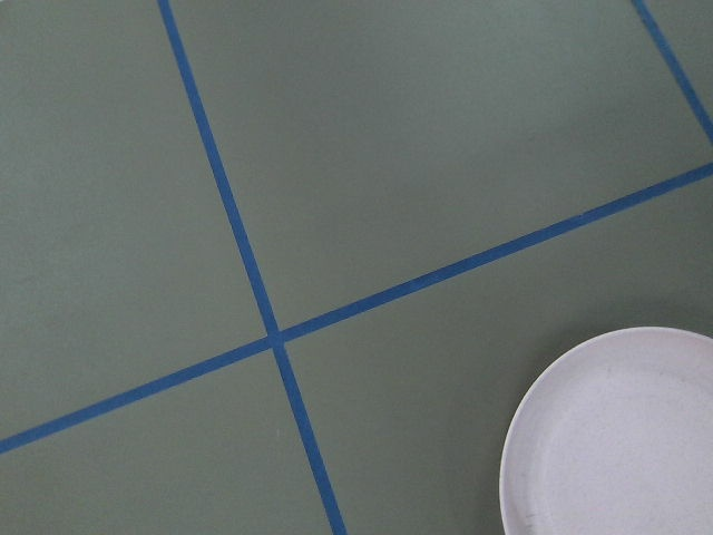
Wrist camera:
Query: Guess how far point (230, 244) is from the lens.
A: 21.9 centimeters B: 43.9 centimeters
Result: B: 43.9 centimeters
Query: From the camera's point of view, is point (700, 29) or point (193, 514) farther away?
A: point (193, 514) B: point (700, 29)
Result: B: point (700, 29)
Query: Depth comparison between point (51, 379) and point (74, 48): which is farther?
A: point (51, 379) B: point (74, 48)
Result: B: point (74, 48)
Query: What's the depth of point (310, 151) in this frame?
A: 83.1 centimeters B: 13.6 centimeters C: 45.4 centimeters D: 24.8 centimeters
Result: C: 45.4 centimeters
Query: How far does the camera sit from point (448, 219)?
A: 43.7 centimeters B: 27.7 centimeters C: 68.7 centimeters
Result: A: 43.7 centimeters
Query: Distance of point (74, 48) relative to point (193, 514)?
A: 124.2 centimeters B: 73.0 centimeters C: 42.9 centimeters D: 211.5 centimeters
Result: C: 42.9 centimeters
